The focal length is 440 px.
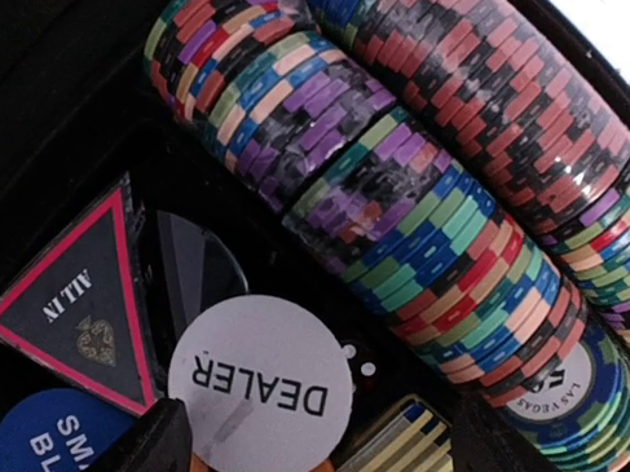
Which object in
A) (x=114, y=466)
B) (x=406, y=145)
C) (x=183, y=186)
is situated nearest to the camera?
(x=114, y=466)

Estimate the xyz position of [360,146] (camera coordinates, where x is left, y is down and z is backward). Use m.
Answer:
(-0.009, -0.017, -0.084)

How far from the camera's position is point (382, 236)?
85mm

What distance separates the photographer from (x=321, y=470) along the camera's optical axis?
0.323ft

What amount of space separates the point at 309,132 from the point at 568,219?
2.49 inches

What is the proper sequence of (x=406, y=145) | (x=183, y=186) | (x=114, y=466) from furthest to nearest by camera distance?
(x=183, y=186) > (x=406, y=145) > (x=114, y=466)

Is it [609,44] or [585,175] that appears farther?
[609,44]

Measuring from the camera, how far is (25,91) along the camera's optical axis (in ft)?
0.297

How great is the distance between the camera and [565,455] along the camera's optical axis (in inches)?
3.56

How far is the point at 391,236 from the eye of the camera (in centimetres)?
8.5

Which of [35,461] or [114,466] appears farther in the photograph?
[35,461]

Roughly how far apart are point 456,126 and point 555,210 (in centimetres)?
3.1

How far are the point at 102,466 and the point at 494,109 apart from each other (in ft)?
0.349

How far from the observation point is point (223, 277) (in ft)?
0.374

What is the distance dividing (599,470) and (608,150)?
83 millimetres

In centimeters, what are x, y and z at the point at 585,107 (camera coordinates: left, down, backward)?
(-6.2, -2.8, -8.5)

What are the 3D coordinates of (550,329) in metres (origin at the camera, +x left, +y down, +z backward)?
(-0.050, 0.021, -0.083)

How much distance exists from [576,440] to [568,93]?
0.083 meters

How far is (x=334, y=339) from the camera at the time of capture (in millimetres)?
101

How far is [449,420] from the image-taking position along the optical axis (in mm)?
100

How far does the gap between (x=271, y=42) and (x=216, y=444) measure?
0.096 m

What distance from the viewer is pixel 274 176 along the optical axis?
9.0 cm
